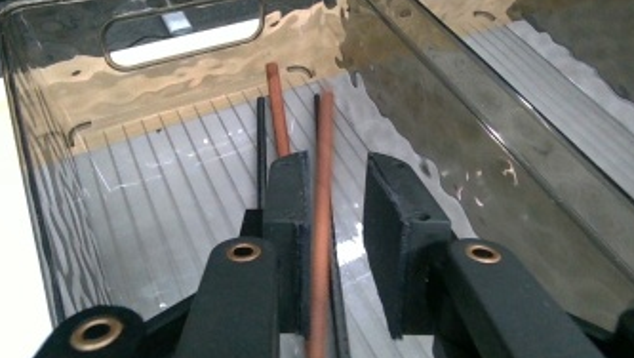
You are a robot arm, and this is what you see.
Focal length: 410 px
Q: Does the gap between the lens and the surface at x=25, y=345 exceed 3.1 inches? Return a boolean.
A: True
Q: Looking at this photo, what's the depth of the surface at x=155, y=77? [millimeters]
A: 220
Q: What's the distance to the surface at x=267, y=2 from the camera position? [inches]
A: 8.6
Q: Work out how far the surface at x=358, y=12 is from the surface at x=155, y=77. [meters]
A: 0.114
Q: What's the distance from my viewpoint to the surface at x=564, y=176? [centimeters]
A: 16.5
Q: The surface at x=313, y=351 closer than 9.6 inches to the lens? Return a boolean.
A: True
